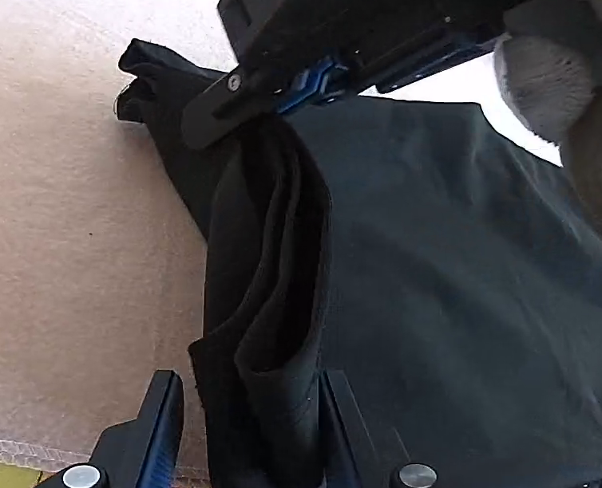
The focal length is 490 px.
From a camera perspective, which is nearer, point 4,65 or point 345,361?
point 345,361

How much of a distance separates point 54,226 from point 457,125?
0.24 meters

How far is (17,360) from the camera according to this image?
0.13 m

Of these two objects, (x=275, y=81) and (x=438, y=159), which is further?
(x=438, y=159)

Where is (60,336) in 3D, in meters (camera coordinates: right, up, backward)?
(-0.075, -0.029, -0.139)

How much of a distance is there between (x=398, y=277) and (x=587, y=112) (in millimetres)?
115

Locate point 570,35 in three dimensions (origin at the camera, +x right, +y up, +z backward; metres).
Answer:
(0.057, 0.043, -0.085)

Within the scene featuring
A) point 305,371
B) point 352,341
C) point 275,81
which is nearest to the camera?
point 305,371

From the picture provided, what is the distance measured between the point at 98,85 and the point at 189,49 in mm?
74

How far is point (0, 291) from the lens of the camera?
13.9 centimetres

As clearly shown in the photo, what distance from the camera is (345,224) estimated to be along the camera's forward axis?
0.20m

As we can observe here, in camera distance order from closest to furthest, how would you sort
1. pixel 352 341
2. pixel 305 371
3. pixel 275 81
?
pixel 305 371
pixel 275 81
pixel 352 341

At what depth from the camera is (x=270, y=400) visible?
101 mm

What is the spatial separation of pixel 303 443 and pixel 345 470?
0.02 metres

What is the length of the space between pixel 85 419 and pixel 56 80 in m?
0.17

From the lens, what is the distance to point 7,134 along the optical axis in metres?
0.18

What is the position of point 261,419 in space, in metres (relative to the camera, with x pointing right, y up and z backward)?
(-0.009, -0.040, -0.108)

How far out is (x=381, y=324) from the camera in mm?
174

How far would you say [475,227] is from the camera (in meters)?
0.24

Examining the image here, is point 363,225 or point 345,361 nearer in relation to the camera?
point 345,361

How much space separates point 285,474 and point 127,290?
3.26 inches

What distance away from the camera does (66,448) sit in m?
0.12

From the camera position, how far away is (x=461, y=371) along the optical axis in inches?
6.98
